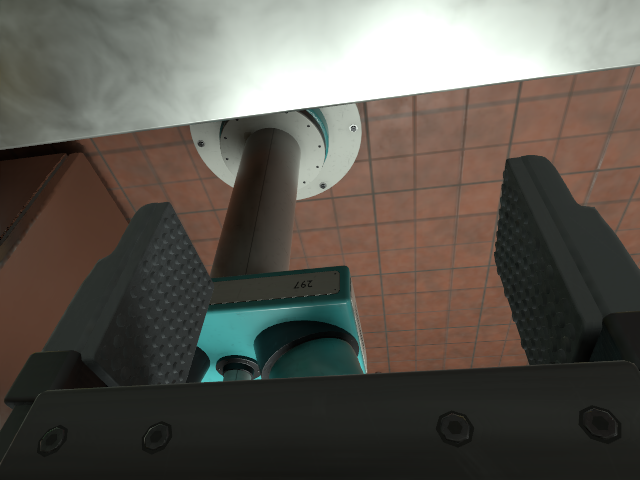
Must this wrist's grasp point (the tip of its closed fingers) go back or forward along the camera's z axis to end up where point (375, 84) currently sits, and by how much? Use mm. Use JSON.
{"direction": "forward", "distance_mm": 225}

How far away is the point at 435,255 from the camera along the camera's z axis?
5.947 ft

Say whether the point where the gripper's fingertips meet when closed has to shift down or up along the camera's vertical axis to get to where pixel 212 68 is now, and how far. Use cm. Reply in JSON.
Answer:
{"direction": "up", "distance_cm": 13.5}

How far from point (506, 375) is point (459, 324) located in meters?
2.240

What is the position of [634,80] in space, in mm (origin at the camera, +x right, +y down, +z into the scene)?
(909, -461, 1262)

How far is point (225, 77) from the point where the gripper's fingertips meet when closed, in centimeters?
27.2

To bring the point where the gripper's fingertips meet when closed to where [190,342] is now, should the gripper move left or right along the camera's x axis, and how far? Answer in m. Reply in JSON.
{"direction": "left", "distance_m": 0.044}

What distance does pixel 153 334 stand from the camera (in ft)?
0.364

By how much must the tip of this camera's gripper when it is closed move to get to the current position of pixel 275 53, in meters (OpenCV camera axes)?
(-0.040, -0.143, 0.209)

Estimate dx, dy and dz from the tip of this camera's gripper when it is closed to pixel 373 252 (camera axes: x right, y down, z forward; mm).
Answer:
(217, 55, 1680)

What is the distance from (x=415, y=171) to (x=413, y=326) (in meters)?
0.961

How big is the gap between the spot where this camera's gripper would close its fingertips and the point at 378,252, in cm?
169.6

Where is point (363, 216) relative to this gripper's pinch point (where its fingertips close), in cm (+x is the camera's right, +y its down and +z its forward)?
(16.1, -8.7, 153.8)

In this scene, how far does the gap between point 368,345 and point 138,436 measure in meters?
2.341

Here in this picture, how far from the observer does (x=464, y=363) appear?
7.977ft

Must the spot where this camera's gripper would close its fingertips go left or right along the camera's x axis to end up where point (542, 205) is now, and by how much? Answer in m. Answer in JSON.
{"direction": "right", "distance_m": 0.043}

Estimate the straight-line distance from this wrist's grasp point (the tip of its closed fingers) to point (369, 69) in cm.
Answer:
25.6

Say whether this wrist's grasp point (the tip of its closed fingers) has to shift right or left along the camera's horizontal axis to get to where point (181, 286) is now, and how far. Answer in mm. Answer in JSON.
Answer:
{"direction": "left", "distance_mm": 46}

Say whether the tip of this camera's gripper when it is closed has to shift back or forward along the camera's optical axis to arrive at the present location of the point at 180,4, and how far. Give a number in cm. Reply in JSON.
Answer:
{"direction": "forward", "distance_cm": 18.6}

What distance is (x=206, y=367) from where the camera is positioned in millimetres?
830
